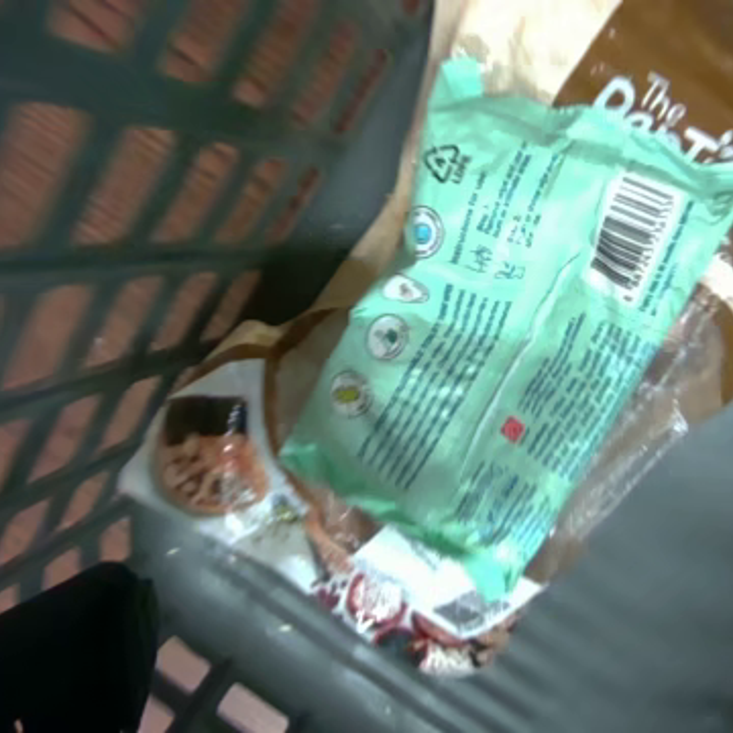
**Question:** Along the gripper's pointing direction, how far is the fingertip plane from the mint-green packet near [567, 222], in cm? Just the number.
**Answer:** 8.6

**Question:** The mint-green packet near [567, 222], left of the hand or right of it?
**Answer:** right

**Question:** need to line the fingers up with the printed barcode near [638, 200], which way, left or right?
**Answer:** right

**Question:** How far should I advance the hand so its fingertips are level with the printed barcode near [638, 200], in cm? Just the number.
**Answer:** 8.7

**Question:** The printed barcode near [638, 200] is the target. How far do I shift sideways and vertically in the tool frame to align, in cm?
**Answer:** 4.2 to the right / 3.9 up

